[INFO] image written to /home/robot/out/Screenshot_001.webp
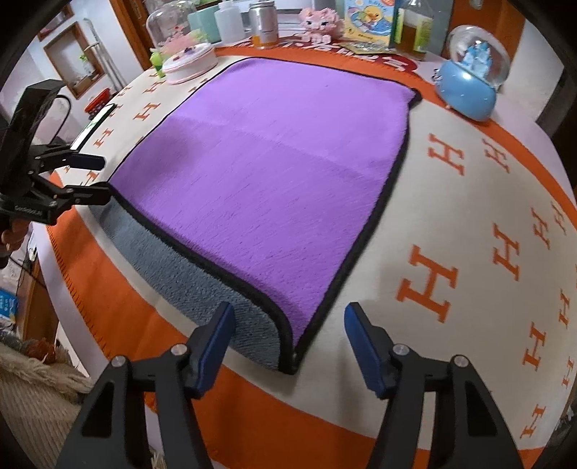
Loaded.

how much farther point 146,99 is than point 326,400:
16.2 cm
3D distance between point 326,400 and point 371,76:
35.8 cm
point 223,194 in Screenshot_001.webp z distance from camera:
17.1 cm
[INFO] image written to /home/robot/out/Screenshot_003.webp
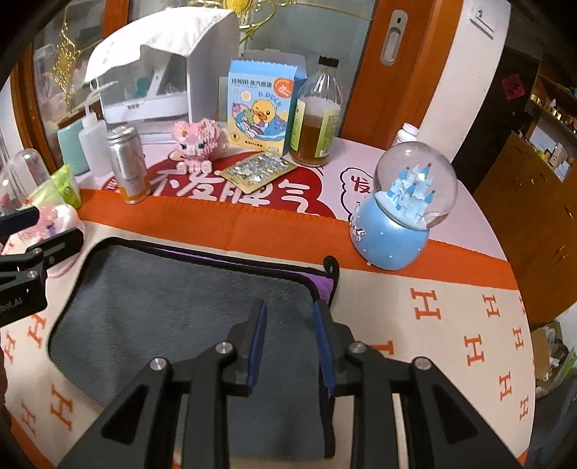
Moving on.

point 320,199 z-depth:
32.6 cm
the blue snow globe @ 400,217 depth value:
21.3 cm
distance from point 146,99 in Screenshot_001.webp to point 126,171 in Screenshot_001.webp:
21.6 cm
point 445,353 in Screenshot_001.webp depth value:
11.6 cm
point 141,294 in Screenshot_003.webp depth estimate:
18.5 cm
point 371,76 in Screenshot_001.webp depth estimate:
21.7 cm
